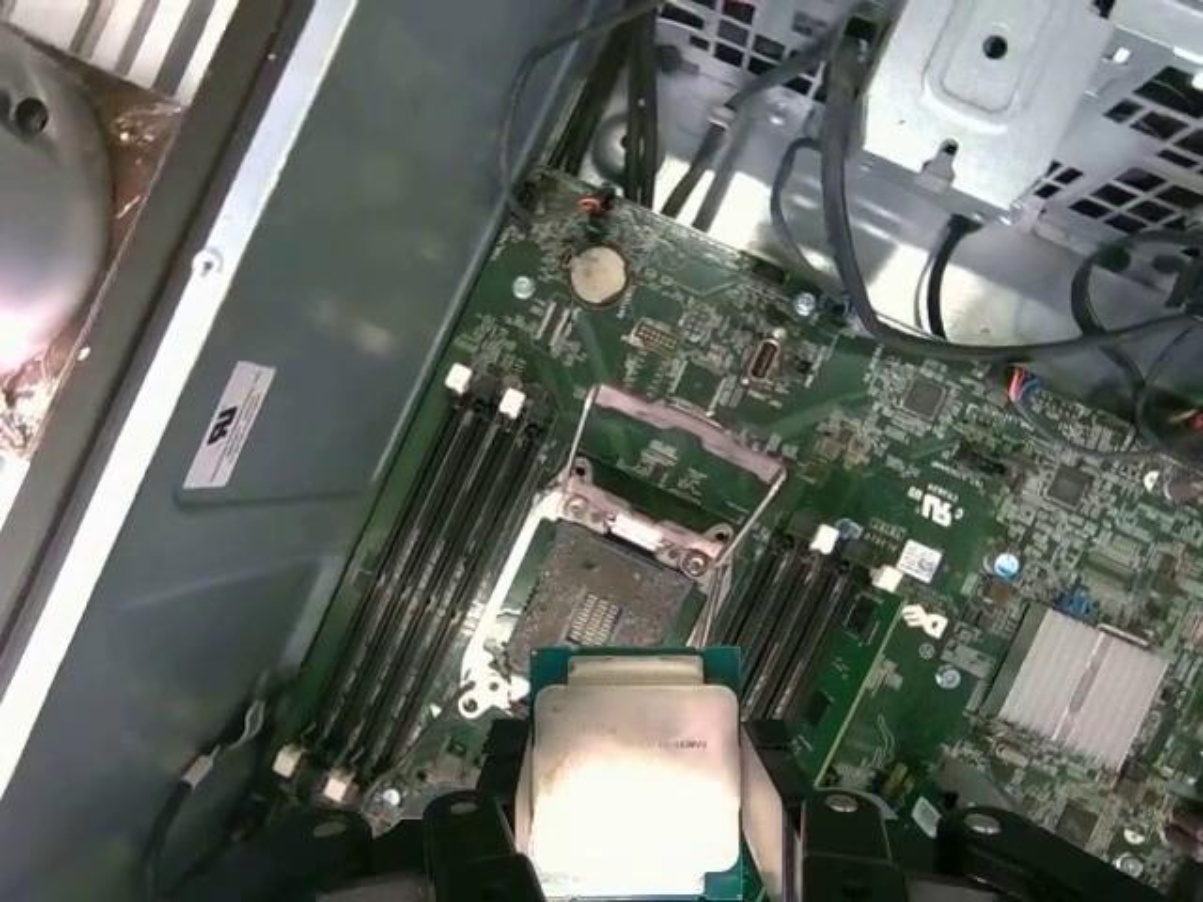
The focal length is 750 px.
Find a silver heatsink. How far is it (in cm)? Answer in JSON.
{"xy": [1076, 684], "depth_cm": 24.9}
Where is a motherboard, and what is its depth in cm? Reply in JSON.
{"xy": [662, 450], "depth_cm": 26.7}
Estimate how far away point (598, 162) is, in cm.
28.6
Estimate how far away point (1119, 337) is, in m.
0.24
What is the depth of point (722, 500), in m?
0.27
